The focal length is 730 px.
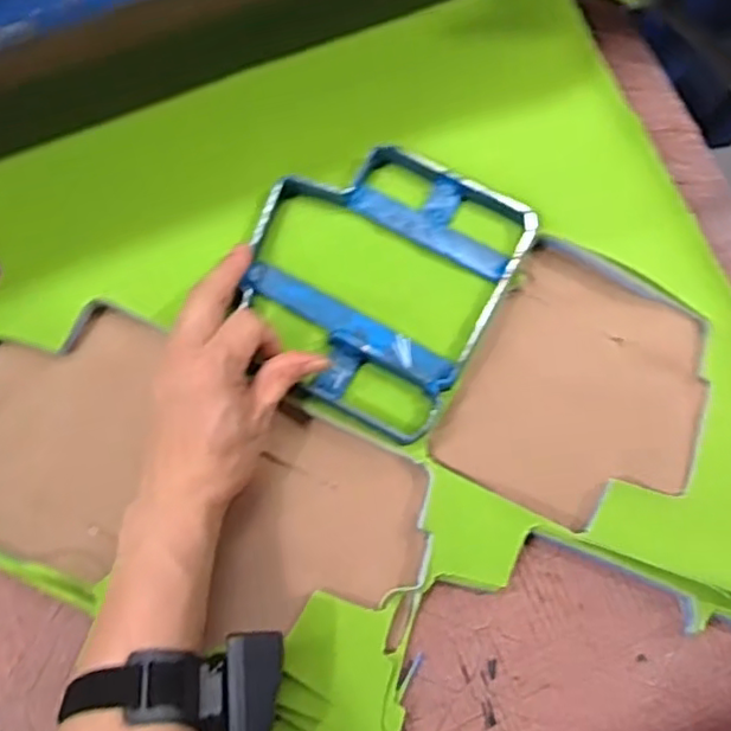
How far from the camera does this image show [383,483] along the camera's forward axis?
1.563 ft

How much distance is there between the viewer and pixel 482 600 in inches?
18.08

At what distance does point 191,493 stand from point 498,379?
0.221 meters

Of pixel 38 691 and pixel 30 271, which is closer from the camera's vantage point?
pixel 38 691

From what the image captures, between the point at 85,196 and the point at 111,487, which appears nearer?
the point at 111,487

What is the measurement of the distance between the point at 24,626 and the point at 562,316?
409mm

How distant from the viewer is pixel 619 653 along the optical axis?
0.455 metres

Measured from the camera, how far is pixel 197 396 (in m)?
0.419

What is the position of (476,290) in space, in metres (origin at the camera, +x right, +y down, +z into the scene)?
(0.074, -0.049, 0.491)

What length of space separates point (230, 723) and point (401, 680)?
11.5cm

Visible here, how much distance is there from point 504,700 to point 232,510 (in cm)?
20.8

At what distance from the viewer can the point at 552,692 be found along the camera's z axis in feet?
1.465

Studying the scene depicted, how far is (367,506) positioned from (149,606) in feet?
0.498

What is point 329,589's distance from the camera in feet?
1.521

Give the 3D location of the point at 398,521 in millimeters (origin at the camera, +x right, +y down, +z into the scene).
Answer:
(22, 102, 472)

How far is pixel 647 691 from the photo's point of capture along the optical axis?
448 millimetres

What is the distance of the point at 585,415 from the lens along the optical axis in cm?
49.9

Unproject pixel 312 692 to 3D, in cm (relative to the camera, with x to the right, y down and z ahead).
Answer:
(-3.2, 19.6, 42.8)

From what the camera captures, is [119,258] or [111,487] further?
[119,258]

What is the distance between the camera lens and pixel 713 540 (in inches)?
17.92

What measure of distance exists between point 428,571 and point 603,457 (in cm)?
14.5
